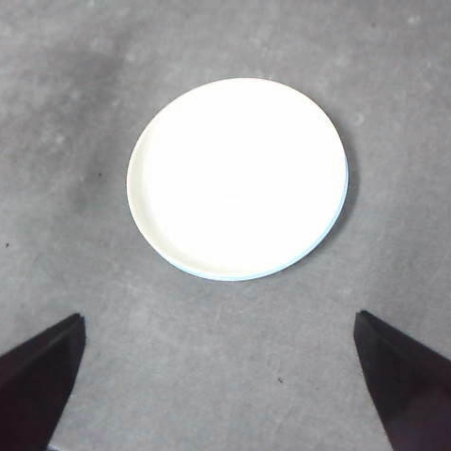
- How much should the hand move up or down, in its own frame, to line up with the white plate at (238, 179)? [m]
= 0.039 down
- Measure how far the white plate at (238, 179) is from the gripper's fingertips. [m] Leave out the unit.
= 0.306
